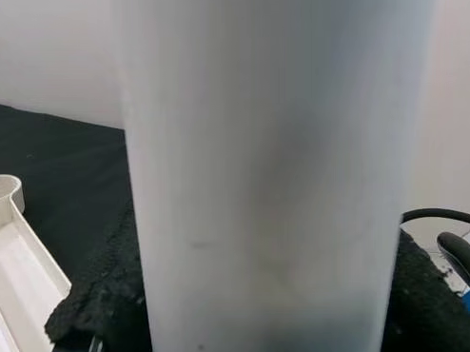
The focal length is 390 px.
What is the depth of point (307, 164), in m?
0.050
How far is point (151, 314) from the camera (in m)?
0.062
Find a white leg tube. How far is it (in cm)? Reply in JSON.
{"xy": [271, 33], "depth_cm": 4.5}
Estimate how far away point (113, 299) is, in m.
0.061
